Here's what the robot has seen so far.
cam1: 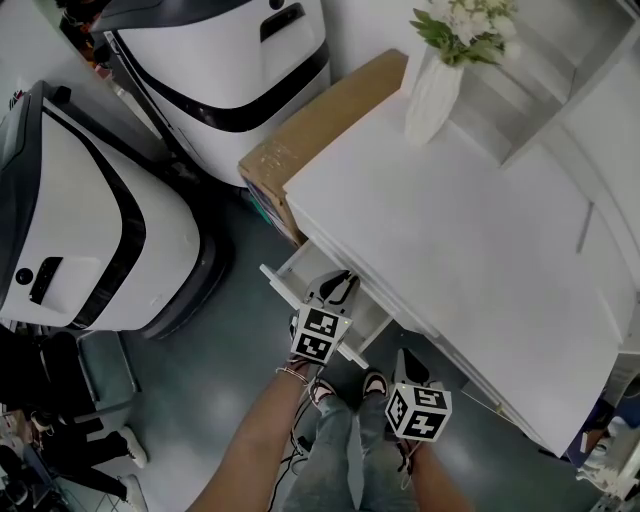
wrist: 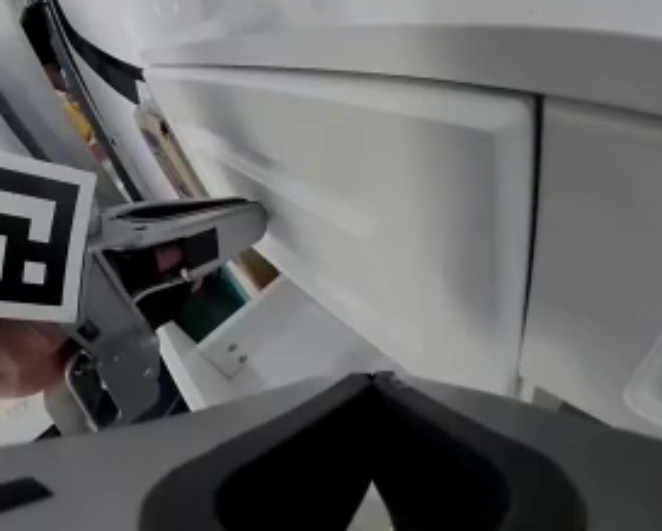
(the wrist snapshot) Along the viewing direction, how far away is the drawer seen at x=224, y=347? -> about 20.4 inches
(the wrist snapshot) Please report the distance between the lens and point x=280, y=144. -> about 6.8 inches
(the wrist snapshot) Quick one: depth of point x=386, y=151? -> about 4.4 inches
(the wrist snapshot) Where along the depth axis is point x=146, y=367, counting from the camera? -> about 7.7 inches
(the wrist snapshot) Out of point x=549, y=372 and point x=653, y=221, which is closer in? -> point x=653, y=221
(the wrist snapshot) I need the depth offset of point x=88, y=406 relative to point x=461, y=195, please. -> about 3.6 inches
